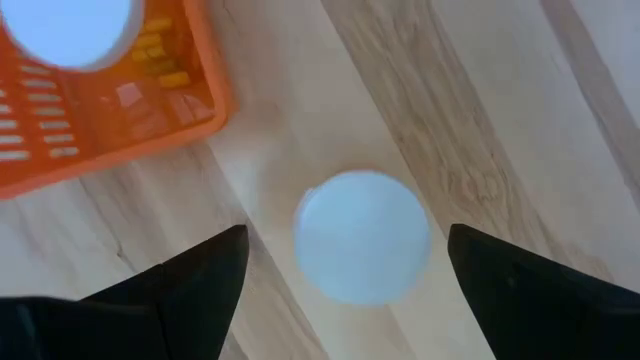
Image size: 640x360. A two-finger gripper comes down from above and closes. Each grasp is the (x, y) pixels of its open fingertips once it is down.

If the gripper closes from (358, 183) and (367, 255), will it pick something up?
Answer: No

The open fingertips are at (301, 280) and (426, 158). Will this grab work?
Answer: Yes

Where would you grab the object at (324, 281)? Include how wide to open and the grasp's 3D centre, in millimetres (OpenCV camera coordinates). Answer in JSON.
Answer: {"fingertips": [[280, 232], [440, 208]], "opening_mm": 67, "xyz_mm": [15, 16, 135]}

